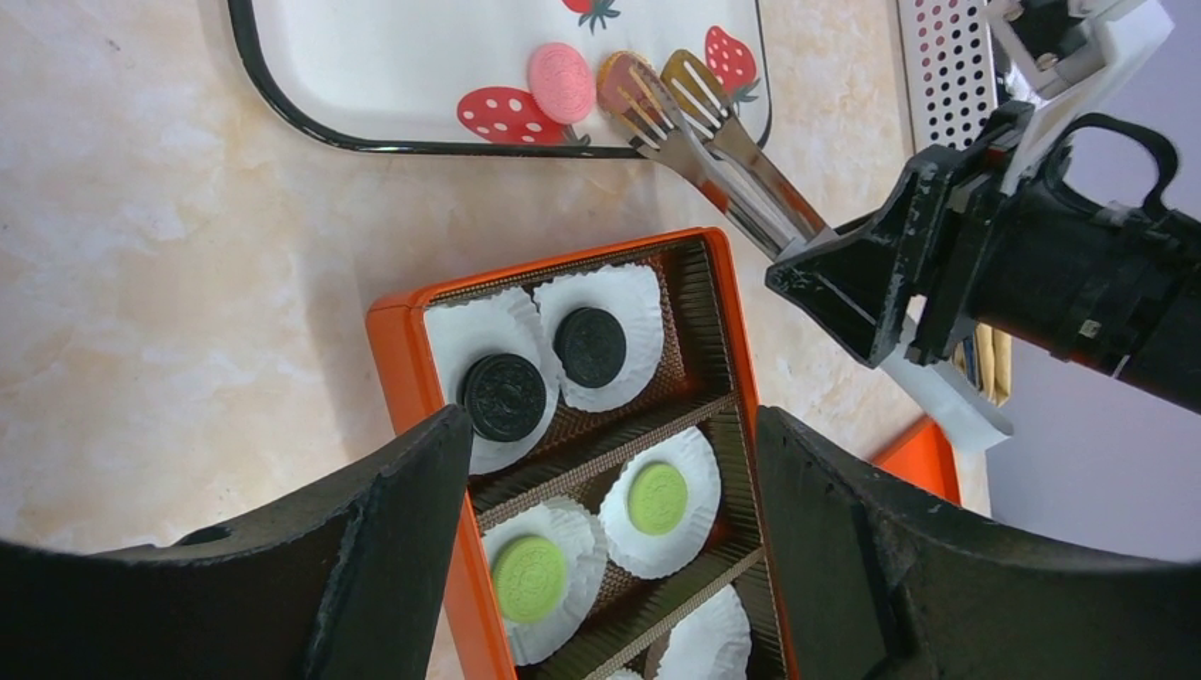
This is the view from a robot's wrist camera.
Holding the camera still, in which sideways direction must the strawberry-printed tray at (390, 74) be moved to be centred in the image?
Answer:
right
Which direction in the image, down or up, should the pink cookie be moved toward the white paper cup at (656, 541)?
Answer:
down
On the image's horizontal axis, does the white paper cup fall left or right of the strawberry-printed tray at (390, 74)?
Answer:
right
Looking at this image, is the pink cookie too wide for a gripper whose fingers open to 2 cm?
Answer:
Yes
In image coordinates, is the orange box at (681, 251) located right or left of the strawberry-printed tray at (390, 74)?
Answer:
right
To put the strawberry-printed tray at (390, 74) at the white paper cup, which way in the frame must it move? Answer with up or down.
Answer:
down
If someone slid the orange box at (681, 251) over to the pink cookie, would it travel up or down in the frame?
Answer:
up
